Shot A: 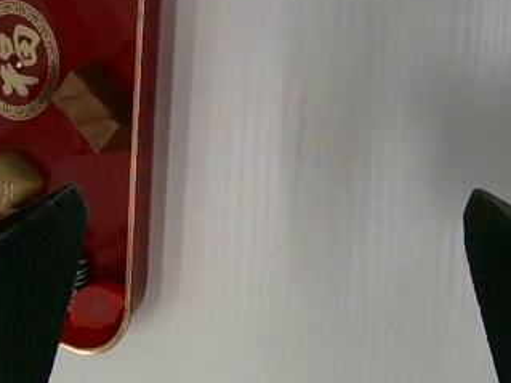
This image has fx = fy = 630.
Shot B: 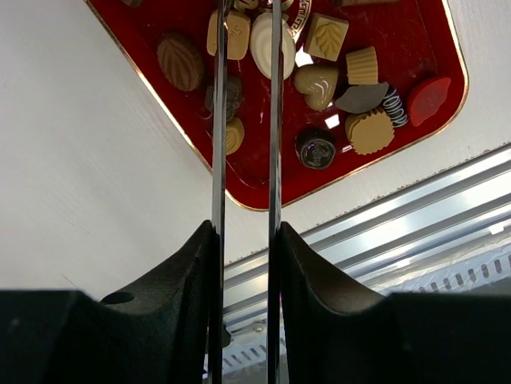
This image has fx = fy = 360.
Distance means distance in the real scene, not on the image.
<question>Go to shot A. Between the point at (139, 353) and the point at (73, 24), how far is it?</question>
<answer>15.0 cm</answer>
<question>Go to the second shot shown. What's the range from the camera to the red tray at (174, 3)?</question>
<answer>20.5 cm</answer>
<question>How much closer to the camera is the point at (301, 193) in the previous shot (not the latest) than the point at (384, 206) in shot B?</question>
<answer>4.1 cm</answer>
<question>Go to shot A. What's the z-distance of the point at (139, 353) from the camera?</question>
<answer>29.5 cm</answer>
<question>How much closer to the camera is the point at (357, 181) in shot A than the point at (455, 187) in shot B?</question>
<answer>4.3 cm</answer>
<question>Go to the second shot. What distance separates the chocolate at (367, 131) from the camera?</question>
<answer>22.7 cm</answer>
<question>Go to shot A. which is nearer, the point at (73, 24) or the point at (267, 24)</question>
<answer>the point at (267, 24)</answer>
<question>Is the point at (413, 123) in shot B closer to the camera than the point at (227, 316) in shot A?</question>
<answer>yes</answer>
